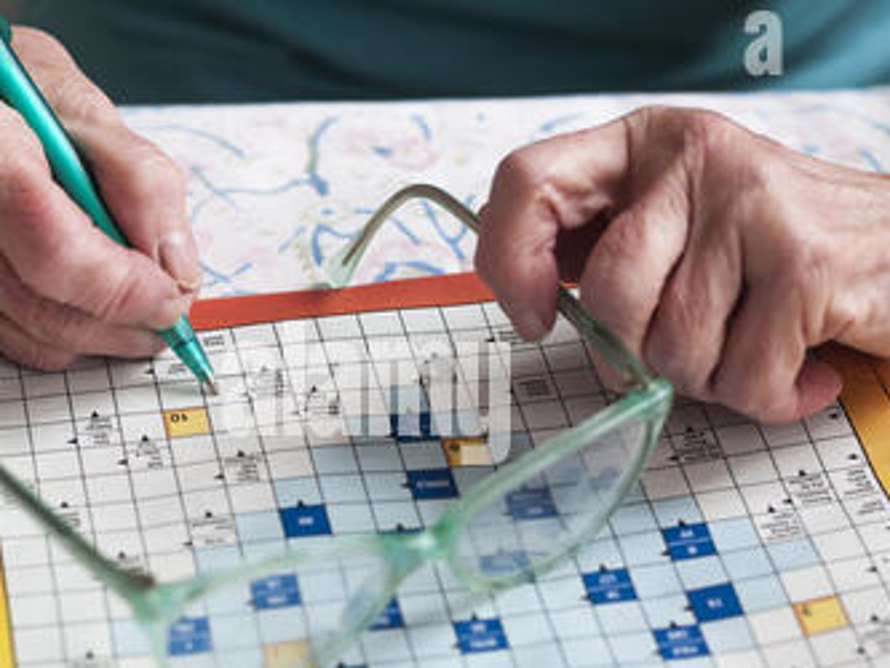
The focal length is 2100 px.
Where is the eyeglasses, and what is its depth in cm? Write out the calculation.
Pixel: (364, 570)
Opposite edges: (113, 591), (648, 452)
Size in pixels = √((648 − 113)² + (591 − 452)²) = 553 px
True size ≈ 13.0 cm
Distance = focal length × true size / size in pixels = 2100 × 13.0 / 553 = 49.4 cm
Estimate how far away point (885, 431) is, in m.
0.55
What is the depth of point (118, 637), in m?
0.49
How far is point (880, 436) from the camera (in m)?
0.55
